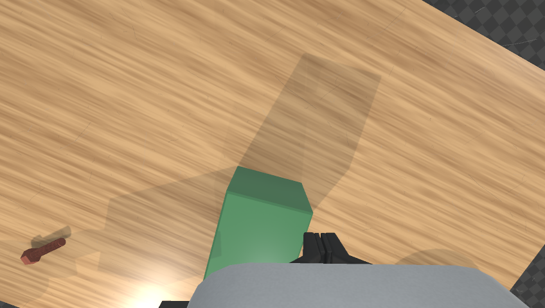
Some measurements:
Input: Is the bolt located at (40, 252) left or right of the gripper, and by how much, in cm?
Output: 23.3 centimeters left
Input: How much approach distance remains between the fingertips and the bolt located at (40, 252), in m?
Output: ~0.090 meters
